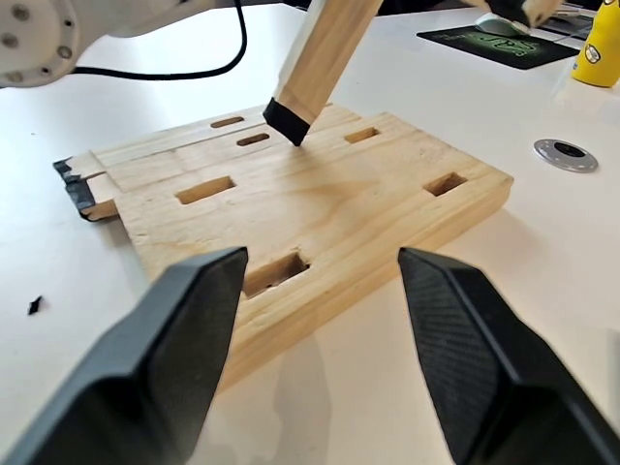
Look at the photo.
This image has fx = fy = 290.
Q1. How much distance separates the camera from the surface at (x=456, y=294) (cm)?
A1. Approximately 6.8 cm

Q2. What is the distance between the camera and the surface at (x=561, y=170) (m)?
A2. Approximately 0.271 m

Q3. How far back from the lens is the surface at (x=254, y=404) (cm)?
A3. Approximately 12.6 cm

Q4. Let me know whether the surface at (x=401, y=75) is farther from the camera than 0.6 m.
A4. No

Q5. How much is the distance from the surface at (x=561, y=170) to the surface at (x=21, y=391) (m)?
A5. Approximately 0.403 m

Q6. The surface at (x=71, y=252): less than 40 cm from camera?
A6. Yes

